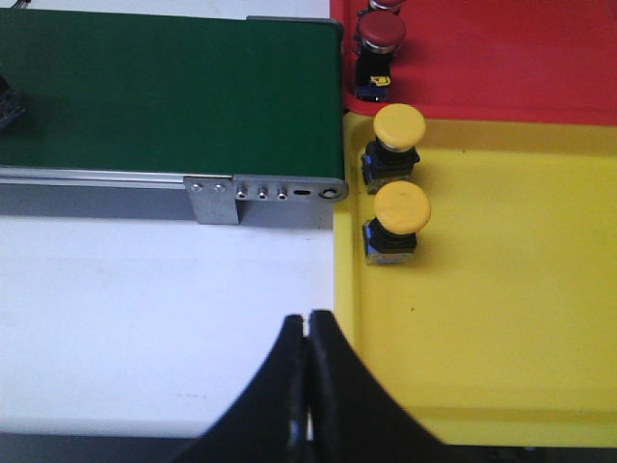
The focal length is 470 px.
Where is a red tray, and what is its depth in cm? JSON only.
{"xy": [485, 60], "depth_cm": 47.3}
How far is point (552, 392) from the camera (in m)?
0.330
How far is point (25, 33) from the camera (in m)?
0.372
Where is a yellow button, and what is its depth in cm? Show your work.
Pixel: (401, 203)
Edges: (374, 207), (430, 207)
Size in pixels = 430 - 374 = 56 px
Actual size ≈ 3.6 cm
Depth = focal length · actual size / size in pixels = 470 · 3.6 / 56 = 30.2 cm
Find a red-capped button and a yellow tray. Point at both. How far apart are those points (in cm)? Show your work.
Red-capped button: at (382, 28), depth ≈ 38.0 cm
Yellow tray: at (487, 333), depth ≈ 34.8 cm
Gap across the image ≈ 24.5 cm
Depth gap = 38.0 - 34.8 = 3.2 cm
Straight-line distance = √(gap across the image² + depth gap²) = √(24.5² + 3.2²) = 24.7 cm
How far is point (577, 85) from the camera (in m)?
0.461
